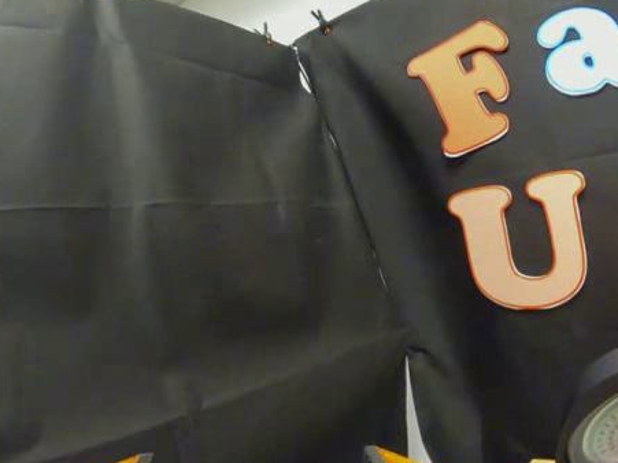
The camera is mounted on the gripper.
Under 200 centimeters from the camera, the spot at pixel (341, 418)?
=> yep
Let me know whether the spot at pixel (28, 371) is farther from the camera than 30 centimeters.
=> yep
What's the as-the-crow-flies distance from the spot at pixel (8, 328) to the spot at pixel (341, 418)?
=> 72.9 centimeters
